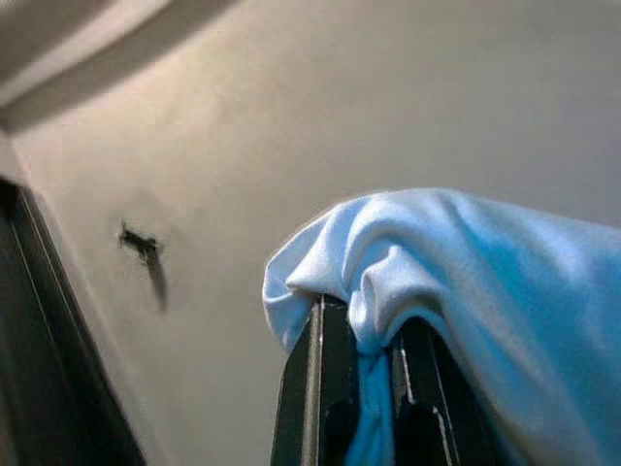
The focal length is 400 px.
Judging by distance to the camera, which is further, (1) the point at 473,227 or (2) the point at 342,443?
(1) the point at 473,227

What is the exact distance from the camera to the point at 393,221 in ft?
0.29

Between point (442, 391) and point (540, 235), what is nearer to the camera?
point (442, 391)

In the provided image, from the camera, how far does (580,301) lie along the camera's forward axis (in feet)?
0.26

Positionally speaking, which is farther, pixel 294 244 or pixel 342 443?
pixel 294 244

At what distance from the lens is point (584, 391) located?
72mm

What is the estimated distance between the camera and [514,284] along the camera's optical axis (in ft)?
0.27

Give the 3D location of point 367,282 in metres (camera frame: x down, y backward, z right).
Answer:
(0.010, -0.082, 0.011)

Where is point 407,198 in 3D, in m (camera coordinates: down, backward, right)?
(-0.008, -0.094, 0.022)

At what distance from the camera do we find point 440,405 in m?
0.07

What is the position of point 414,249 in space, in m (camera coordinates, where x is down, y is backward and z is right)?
(0.004, -0.085, 0.022)

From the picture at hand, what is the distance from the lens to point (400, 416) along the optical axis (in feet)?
0.23

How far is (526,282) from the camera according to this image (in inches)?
3.24

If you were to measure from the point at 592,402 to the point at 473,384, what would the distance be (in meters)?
0.02

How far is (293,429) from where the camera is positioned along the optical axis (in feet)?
0.21

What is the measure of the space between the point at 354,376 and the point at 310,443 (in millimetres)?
15

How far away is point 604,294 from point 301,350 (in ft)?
0.20

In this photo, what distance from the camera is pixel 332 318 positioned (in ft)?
0.27

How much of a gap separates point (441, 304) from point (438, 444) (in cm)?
2.4

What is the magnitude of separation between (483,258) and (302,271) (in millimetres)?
41
